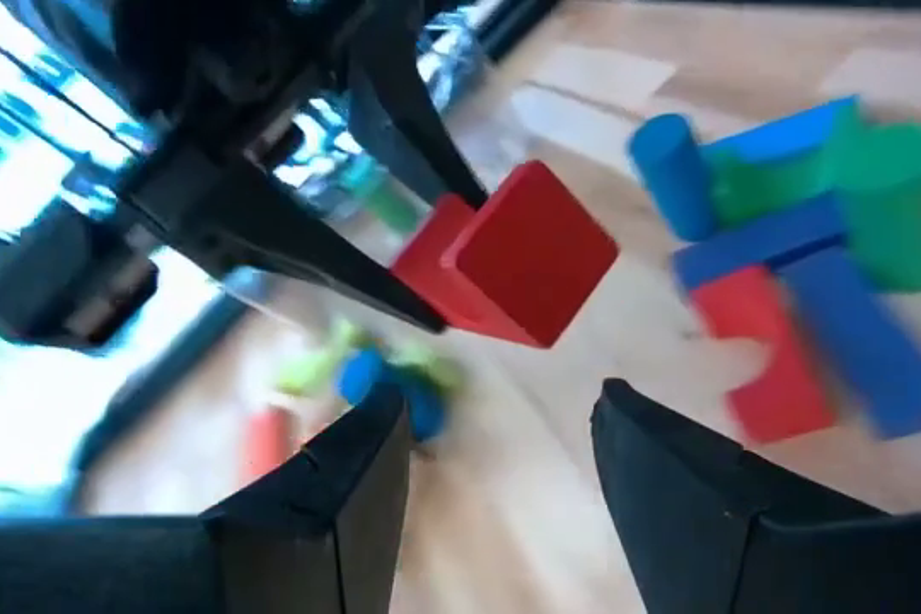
A person stands in front of the camera, facing it. Which of their hands, left or right, is nearer to the blue block at (880, 364)?
Answer:
Left
Which half of the photo, left or right, would you crop off to get rid of the red block at (781, 410)?
Answer:
Right
Seen from the wrist camera, should the robot steer its gripper right or left to approach the blue block at (880, 364)?
Answer:
Right
